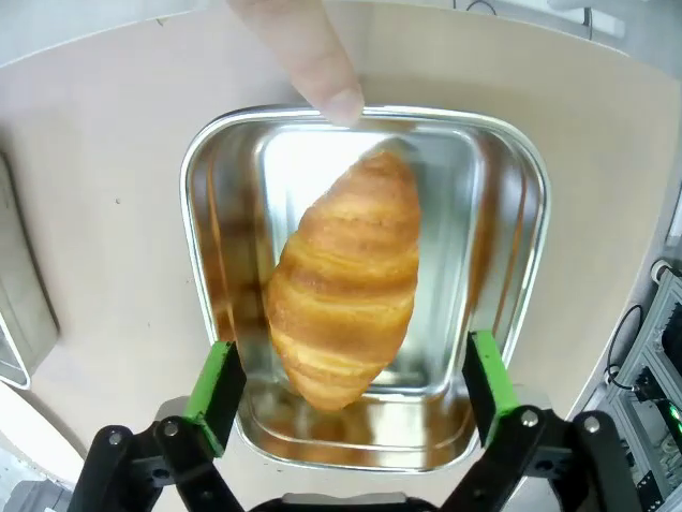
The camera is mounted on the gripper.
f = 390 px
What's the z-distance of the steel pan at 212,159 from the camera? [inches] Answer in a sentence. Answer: The steel pan at 212,159 sits about 5.7 in away.
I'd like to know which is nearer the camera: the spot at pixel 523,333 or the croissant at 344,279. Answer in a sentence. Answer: The croissant at 344,279 is in front.
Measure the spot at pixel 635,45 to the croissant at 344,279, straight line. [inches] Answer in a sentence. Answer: I'd say 49.1 in.
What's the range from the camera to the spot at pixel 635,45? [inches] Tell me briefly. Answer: Roughly 30.9 in from the viewpoint.
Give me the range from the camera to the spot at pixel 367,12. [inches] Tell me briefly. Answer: Roughly 5.6 in from the viewpoint.
